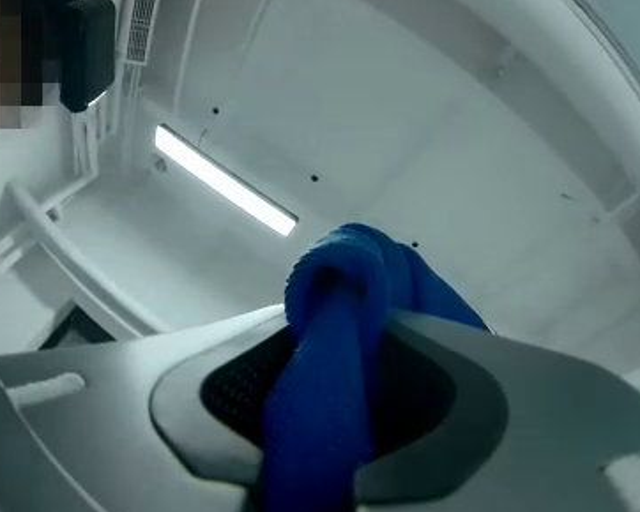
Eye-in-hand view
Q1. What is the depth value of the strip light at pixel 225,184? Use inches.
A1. 54.3 in.

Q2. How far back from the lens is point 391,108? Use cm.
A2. 125.9 cm.

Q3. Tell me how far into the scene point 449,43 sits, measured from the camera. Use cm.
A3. 93.3 cm.

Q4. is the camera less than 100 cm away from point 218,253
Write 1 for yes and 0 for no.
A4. 0

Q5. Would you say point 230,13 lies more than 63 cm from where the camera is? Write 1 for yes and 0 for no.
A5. 1

